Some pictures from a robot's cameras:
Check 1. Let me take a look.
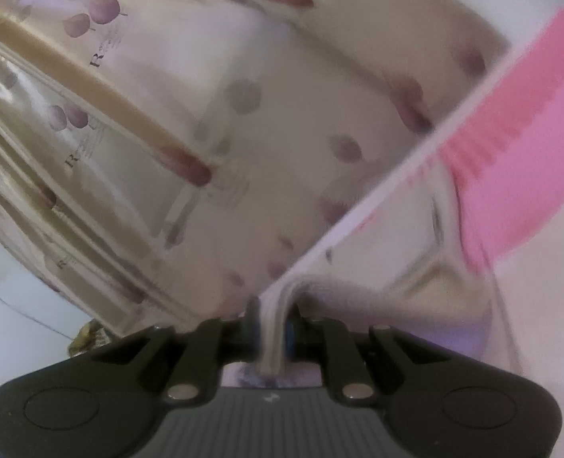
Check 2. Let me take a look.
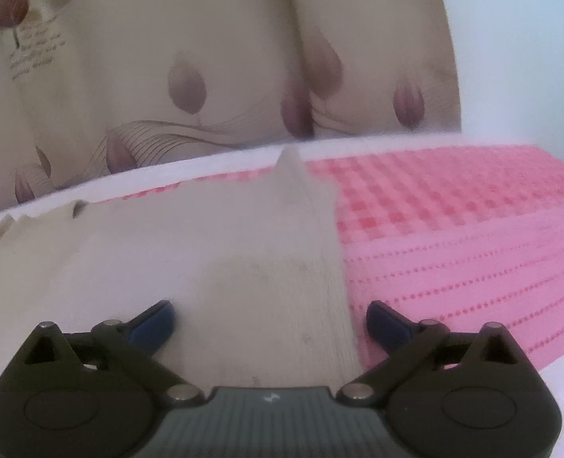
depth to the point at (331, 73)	13.0 in.
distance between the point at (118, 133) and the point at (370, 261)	15.6 in.
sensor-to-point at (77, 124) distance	14.0 in.
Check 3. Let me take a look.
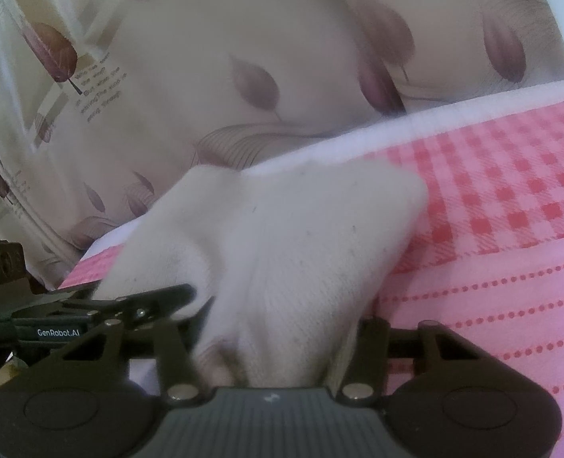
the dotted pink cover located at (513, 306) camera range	4.1 in.
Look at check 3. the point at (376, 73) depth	12.0 in.
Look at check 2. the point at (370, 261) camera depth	7.7 in.
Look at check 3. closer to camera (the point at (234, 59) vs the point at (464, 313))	The point at (464, 313).
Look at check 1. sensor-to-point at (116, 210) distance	31.6 in.
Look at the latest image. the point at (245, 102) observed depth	14.8 in.
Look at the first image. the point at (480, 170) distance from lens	12.8 in.
